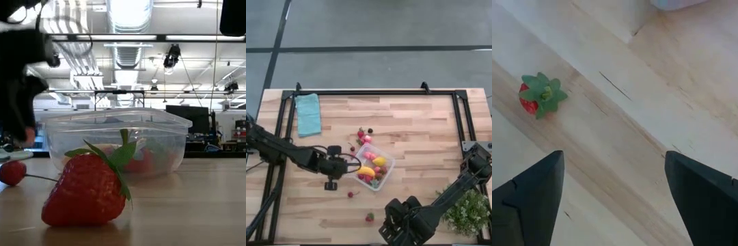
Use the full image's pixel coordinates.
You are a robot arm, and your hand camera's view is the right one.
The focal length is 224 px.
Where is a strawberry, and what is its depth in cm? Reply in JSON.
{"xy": [540, 95], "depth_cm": 17.4}
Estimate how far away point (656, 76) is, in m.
0.189
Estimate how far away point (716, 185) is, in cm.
7.0
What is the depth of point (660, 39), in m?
0.192
